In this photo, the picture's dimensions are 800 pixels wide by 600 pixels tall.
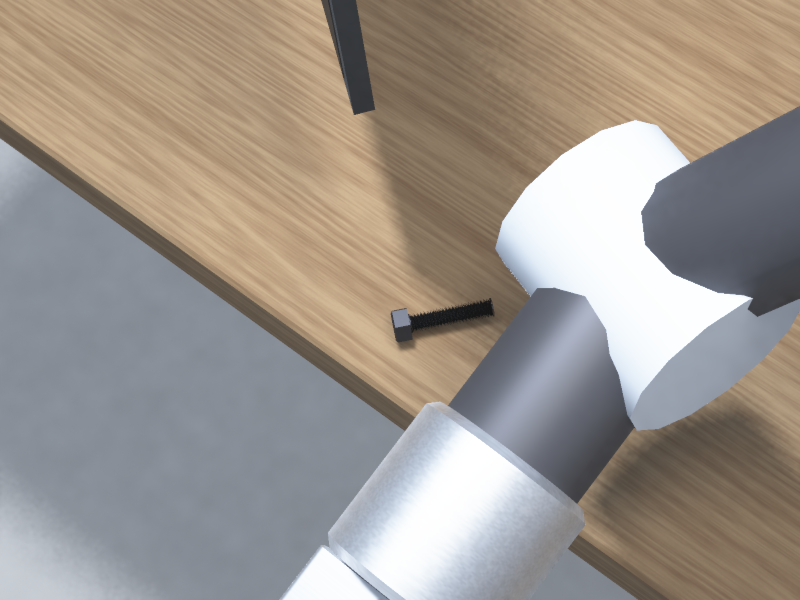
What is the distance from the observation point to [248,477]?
158.5 centimetres

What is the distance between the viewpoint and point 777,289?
1.676 ft

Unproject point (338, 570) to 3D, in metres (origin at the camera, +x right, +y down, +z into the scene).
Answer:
(-0.018, 0.080, 0.531)

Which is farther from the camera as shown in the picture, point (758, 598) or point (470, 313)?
point (470, 313)

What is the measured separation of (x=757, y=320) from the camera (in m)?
0.534

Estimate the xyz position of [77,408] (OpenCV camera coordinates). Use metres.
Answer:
(-0.292, 0.098, 1.628)

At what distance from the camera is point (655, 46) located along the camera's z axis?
0.773m

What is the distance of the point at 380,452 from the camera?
5.201 feet

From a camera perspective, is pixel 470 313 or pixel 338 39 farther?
pixel 470 313

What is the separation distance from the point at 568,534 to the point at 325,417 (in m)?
1.077

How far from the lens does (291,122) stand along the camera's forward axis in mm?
771

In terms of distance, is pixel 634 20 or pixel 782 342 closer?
pixel 782 342

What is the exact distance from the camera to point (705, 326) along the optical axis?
1.680 feet

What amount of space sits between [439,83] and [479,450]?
0.940 ft

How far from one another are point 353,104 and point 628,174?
0.140 m

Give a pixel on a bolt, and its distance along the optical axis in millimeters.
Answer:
[437, 317], 715 millimeters

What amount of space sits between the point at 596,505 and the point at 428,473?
174 millimetres

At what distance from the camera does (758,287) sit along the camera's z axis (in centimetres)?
51.1
